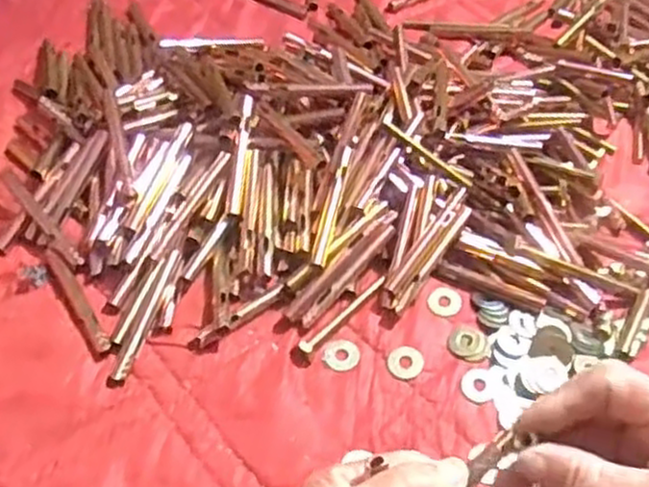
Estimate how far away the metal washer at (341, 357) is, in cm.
45.6
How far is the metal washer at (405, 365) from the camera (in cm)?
45.6
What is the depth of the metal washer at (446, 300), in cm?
48.6
